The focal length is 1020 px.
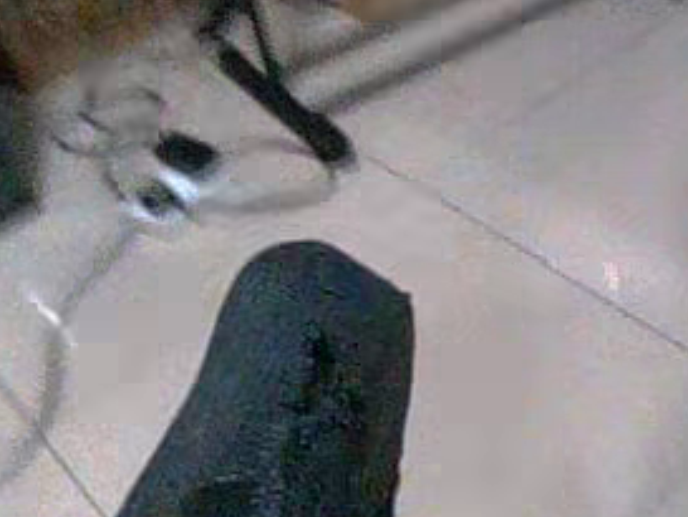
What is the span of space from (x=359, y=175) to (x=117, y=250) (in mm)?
315

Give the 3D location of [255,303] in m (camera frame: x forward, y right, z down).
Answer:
(0.085, -0.007, 0.004)

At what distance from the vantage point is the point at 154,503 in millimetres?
64

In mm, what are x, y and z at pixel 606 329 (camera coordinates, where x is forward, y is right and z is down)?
(1072, 282, 77)

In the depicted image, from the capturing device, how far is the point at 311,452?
6.7 cm

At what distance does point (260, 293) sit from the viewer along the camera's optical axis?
0.284 ft

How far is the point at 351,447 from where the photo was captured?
69 mm

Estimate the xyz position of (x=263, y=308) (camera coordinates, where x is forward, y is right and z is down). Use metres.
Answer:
(0.083, -0.006, 0.004)

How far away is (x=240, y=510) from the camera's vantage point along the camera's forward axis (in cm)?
6.2

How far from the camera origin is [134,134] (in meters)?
1.506

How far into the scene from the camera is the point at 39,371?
1.226 metres

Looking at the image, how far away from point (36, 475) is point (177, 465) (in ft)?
3.656

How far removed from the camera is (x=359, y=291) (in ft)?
0.286

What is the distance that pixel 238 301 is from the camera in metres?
0.086
